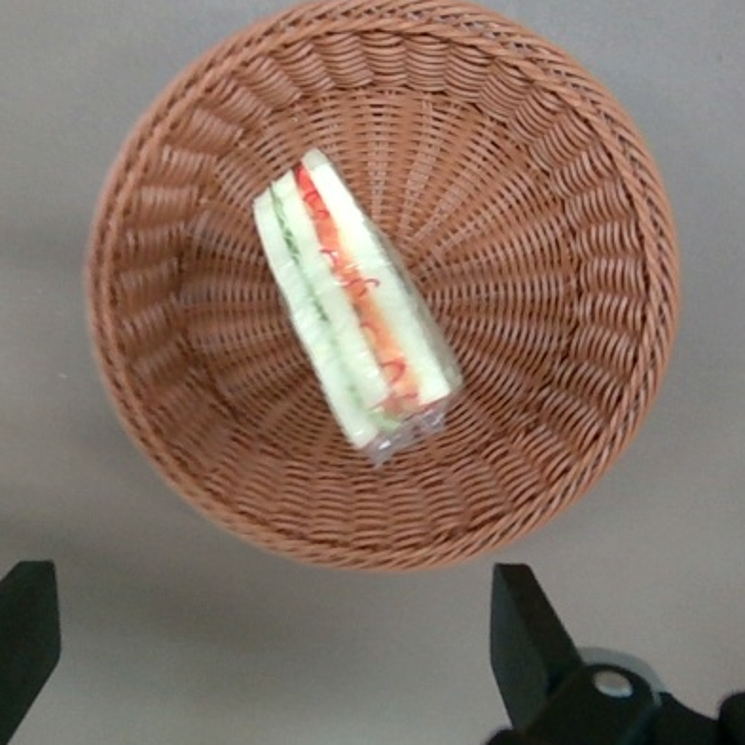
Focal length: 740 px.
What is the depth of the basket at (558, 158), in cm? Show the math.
Real size ≈ 28.7 cm
Edges: (88, 283), (675, 283)
Apparent size = 675 - 88 = 587 px
Depth = focal length × real size / apparent size = 740 × 28.7 / 587 = 36.2 cm
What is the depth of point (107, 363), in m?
0.38
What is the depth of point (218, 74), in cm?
33.4
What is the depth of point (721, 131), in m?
0.39
